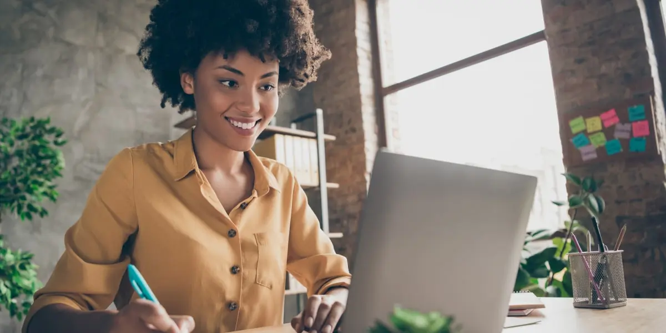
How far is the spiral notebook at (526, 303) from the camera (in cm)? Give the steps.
Edges: (508, 307), (544, 304)
Actual size ≈ 7.1 cm
Size in the image = sqrt((544 - 508)^2 + (307 - 304)^2) = 36 px
Focal length ≈ 500 px
Distance from the camera = focal length * actual size / size in the image = 500 * 7.1 / 36 = 98.6 cm
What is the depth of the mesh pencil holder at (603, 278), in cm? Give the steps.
Edges: (571, 278), (624, 279)
Actual size ≈ 11.3 cm
Size in the image = sqrt((624 - 571)^2 + (279 - 278)^2) = 53 px
Distance from the camera = focal length * actual size / size in the image = 500 * 11.3 / 53 = 106.6 cm
